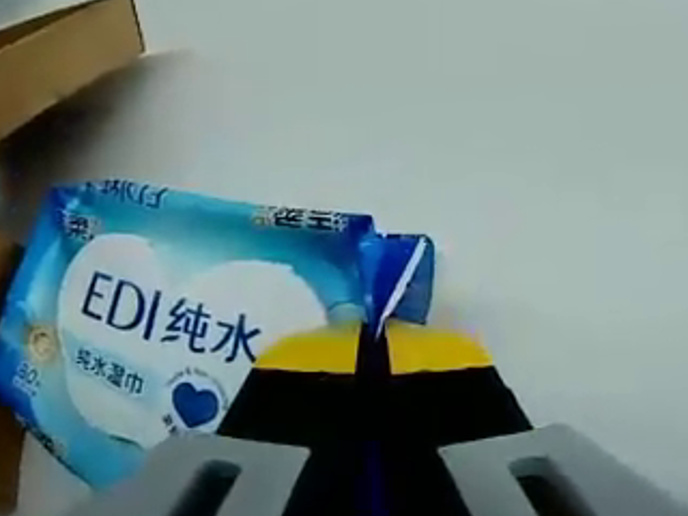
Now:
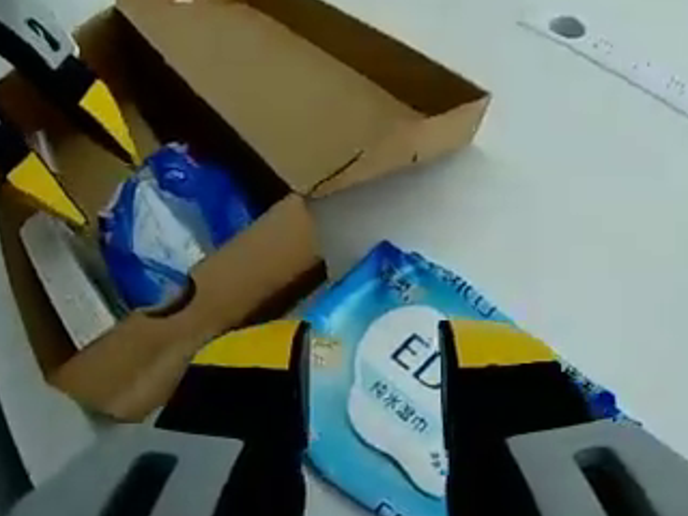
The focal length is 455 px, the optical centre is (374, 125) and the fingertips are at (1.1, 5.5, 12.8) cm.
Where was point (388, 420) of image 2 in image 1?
[103, 392]
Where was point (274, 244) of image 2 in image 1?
out of view
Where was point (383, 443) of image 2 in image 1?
[114, 423]
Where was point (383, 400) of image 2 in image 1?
[91, 370]
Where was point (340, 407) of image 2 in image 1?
[69, 400]
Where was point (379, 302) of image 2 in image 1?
[66, 255]
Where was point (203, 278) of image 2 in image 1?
out of view
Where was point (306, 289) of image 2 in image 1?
[9, 280]
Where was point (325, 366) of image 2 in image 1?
[51, 359]
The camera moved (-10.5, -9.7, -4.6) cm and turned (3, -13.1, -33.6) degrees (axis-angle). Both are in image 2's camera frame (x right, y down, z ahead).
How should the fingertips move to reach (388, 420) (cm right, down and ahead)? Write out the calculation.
Match in image 1: (103, 392)
Lens distortion: too large to triangulate
Depth ≈ 17.7 cm
Right of the camera ≈ 0.6 cm
Down from the camera ≈ 13.6 cm
From the fingertips = (right, down, depth) - fingertips = (0.6, 13.6, 17.7) - (1.1, 5.5, 12.8) = (-0.5, 8.1, 4.9) cm
Would the fingertips close on that exact spot? no
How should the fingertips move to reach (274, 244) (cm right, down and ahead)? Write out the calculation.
Match in image 1: out of view, so can't triangulate
Depth ≈ 20.6 cm
Right of the camera ≈ -4.7 cm
Down from the camera ≈ 5.6 cm
From the fingertips = (right, down, depth) - fingertips = (-4.7, 5.6, 20.6) - (1.1, 5.5, 12.8) = (-5.8, 0.1, 7.8) cm
Would the fingertips close on that exact spot? no
